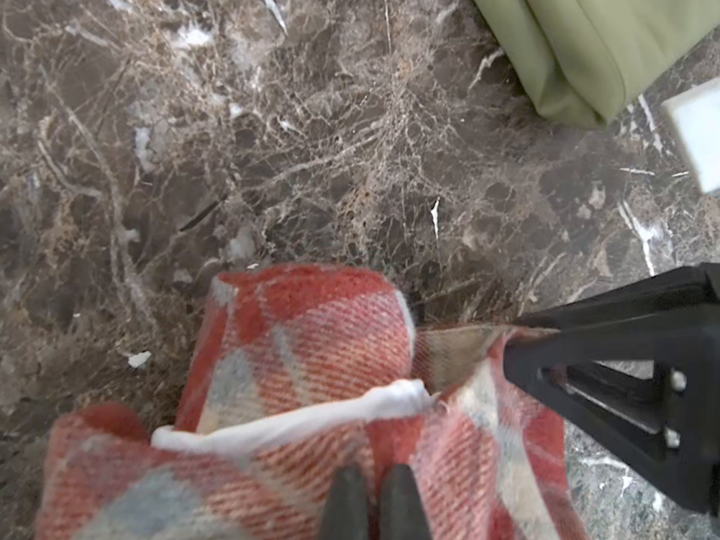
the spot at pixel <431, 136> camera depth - 230 millimetres
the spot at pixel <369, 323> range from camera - 126 millimetres
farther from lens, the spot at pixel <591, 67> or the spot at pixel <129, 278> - The spot at pixel <591, 67>
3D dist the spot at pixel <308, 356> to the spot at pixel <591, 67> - 196 millimetres
